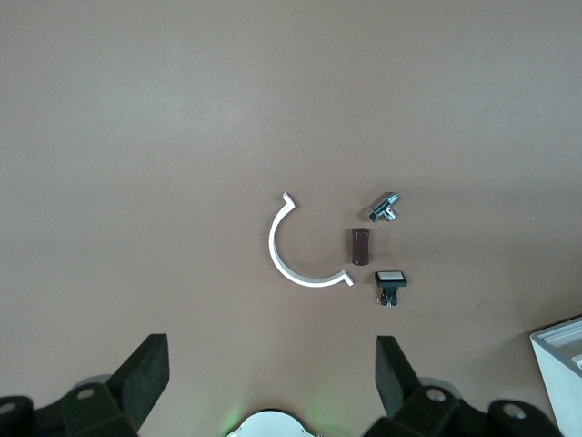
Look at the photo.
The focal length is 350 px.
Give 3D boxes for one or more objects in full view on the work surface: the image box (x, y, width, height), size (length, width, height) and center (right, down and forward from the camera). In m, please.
- white curved plastic handle: [268, 192, 86, 96]; [0.198, 0.092, 0.023]; [0.015, 0.059, 0.622] m
- black plastic part: [375, 271, 32, 36]; [0.069, 0.050, 0.033]; [0.174, 0.125, 0.625] m

